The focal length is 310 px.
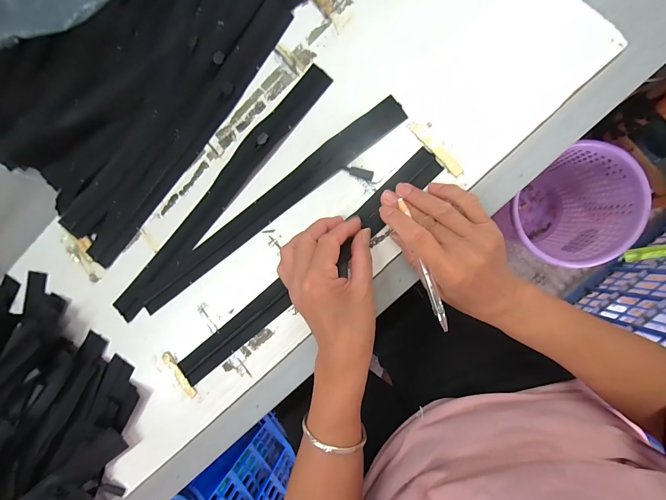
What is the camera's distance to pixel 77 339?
0.367 meters

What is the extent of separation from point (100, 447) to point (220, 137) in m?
0.368

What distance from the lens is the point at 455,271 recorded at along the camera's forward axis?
252 mm

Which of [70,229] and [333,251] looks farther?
[70,229]

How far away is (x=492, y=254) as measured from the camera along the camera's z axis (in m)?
0.256

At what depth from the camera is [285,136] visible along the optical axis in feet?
1.067

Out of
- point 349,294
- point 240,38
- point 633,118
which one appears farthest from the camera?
point 633,118

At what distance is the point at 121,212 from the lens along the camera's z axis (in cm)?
35.8

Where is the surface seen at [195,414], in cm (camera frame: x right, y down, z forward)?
(-15.3, 18.3, 34.1)

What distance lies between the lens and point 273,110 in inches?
12.99

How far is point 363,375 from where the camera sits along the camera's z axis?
0.898 feet

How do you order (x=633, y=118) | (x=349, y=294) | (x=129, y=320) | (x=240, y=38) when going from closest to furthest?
(x=349, y=294) < (x=240, y=38) < (x=129, y=320) < (x=633, y=118)

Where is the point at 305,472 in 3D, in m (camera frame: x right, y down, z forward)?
(-0.026, 0.210, 0.290)

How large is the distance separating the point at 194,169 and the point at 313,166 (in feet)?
0.454

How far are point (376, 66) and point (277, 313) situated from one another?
274 millimetres

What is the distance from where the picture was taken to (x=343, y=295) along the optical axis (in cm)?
26.0

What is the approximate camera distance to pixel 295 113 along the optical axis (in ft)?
1.069

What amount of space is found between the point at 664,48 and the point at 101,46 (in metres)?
0.557

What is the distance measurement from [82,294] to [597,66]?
1.940ft

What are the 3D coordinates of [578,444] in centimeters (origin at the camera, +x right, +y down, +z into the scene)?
(21.3, 16.9, 26.6)

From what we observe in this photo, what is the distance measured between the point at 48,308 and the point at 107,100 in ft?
0.827

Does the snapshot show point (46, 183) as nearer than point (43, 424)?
No
